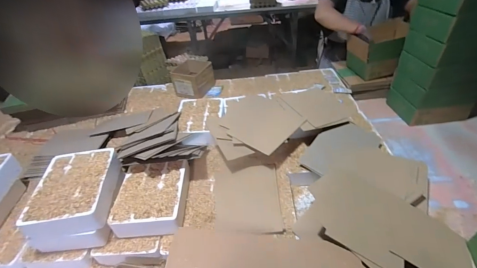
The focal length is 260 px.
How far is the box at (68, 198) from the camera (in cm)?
73.5
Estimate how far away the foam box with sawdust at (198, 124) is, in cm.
105.5
